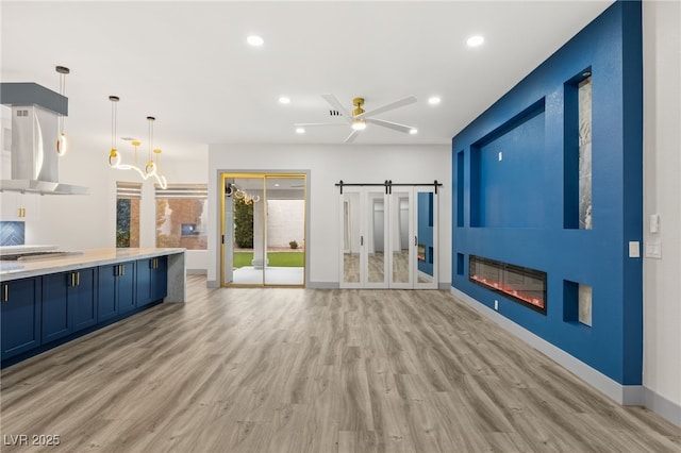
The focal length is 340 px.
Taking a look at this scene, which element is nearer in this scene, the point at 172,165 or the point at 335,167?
the point at 335,167

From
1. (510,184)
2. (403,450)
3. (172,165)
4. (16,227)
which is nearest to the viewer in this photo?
(403,450)

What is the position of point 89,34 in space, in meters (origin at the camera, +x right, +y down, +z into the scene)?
(-2.40, -1.84, 3.26)

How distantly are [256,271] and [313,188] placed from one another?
2791 mm

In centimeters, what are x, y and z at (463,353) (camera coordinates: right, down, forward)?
(130, 135, 361)

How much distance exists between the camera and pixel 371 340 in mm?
4000

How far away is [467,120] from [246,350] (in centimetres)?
500

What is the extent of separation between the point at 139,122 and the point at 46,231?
3.63 m

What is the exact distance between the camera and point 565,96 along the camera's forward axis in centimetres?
343

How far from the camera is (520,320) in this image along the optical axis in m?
4.16

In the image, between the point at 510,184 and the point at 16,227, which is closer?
the point at 510,184

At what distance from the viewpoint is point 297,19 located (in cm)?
301

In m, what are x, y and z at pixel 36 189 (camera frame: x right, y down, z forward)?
(-3.79, -0.46, 4.25)

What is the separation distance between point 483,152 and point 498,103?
43.5 inches

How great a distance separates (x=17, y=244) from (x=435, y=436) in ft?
28.1

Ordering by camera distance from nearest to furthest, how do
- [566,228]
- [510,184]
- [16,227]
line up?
[566,228]
[510,184]
[16,227]

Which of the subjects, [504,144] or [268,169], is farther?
[268,169]

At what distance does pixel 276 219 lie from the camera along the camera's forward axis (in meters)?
8.33

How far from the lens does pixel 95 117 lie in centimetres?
577

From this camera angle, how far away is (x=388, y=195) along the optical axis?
732 centimetres

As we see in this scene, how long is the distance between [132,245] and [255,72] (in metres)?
7.33

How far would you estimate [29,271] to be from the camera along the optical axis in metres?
3.16

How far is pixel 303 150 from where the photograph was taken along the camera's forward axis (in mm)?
7406
